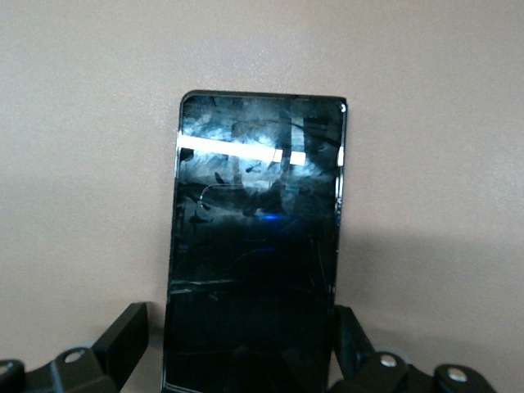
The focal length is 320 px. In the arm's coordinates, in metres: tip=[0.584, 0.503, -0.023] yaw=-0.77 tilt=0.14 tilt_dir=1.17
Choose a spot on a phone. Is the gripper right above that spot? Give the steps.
Phone: pixel (259, 165)
Spot straight below the gripper: (243, 313)
Gap right in the image ≈ 0.010 m
Gap up in the image ≈ 0.073 m
Image right, in the arm's axes = (cos(yaw), sin(yaw)) = (cos(-0.77), sin(-0.77)) = (0.718, -0.696)
Image up, in the arm's axes = (-sin(yaw), cos(yaw)) = (0.696, 0.718)
Move = gap right × image right + gap up × image up = 0.010 × (0.718, -0.696) + 0.073 × (0.696, 0.718) = (0.058, 0.045) m
New position = tip + move = (0.584, 0.503) + (0.058, 0.045) = (0.642, 0.548) m
Length of the move = √(0.058² + 0.045²) = 0.073 m
Lined up (within 0.02 m)? 0.073 ≥ 0.02, so no
